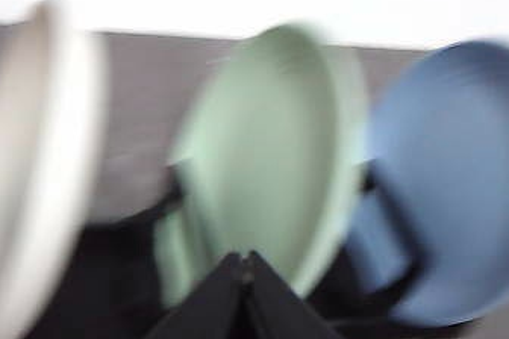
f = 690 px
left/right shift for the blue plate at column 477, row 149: Right: 16.6 cm.
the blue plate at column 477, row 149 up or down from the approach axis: Down.
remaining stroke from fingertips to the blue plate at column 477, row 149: 34.9 cm.
